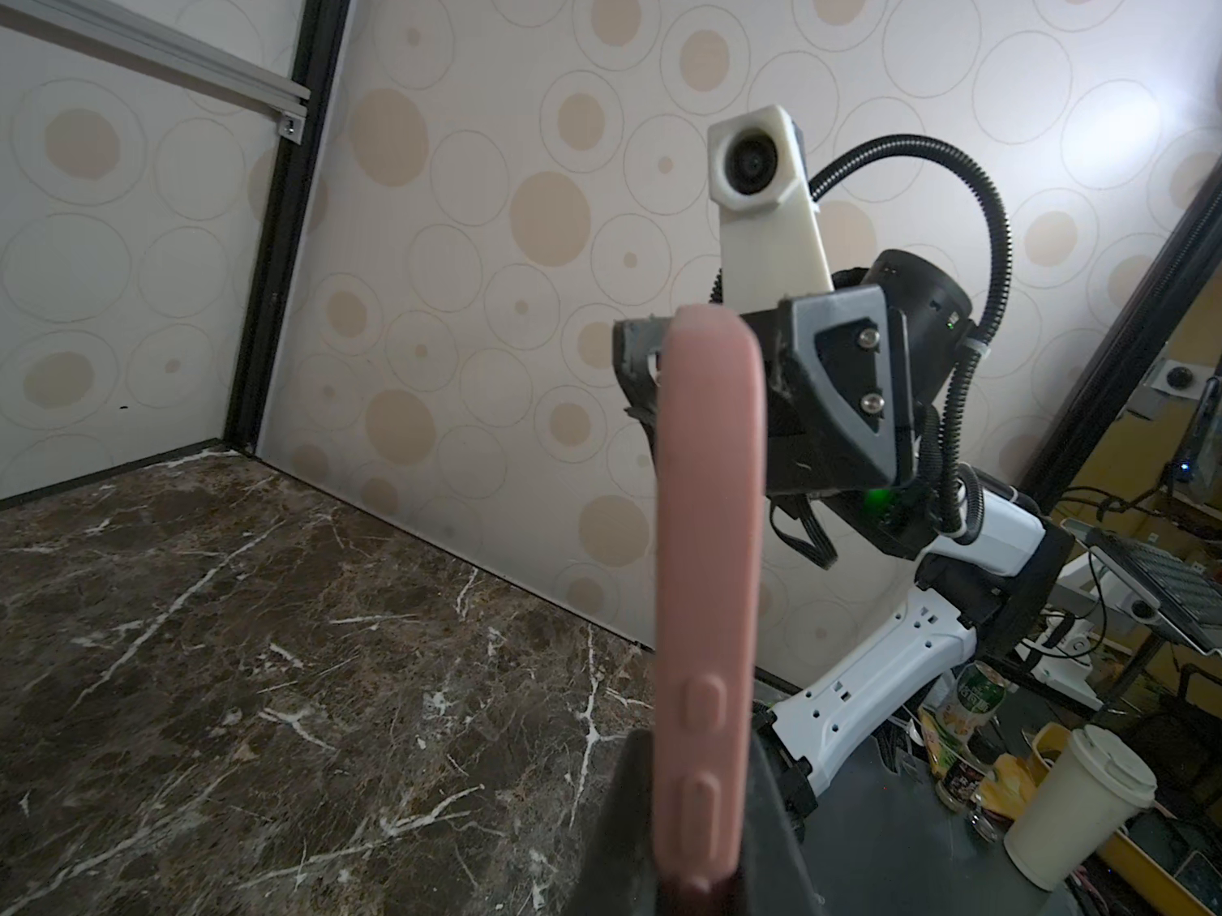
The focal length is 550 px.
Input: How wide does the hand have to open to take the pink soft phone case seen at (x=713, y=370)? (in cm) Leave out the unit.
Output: 1.1
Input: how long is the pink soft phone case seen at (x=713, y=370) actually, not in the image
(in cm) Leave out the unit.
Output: 6.5
